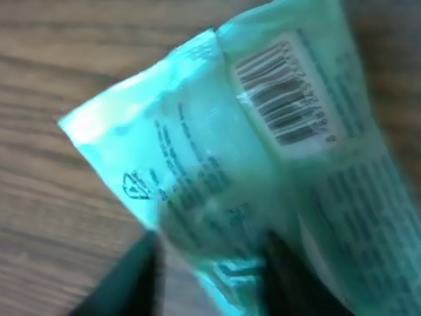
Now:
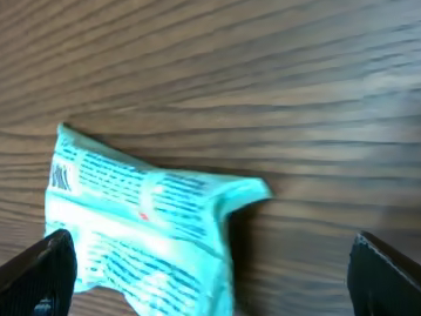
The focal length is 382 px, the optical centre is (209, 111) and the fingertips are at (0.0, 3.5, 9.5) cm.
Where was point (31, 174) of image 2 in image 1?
[4, 120]
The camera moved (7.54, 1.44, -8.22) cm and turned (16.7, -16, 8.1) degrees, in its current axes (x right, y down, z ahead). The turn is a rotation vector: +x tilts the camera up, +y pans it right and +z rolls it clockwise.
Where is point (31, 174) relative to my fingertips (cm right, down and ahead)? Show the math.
Match in image 1: (4, 120)
Lens distortion: small
With the camera's turn undone = (4, 120) rotated by (-16.7, 16, -8.1) degrees = (130, 250)
Parallax in x = 130 - 31 = 99 px
Pixels from centre = 130 - 209 = -79 px
Depth = (focal length * move right - pixels from centre * move ahead) / parallax = (382 * 7.54 - (-79) * (-8.22)) / 99 = (2880.28 - 649.38) / 99 = 2230.9 / 99 = 22.5 cm
Right of the camera = (x - centre x) * depth / focal length = (31 - 209) * 22.5 / 382 = -10.5 cm
Down from the camera = (y - centre y) * depth / focal length = (174 - 111) * 22.5 / 382 = 3.7 cm
From the fingertips = (right, down, depth) - fingertips = (-10.5, 3.7, 22.5) - (0.0, 3.5, 9.5) = (-10.5, 0.2, 13.0) cm
If I closed now, would that point be between the fingertips? no
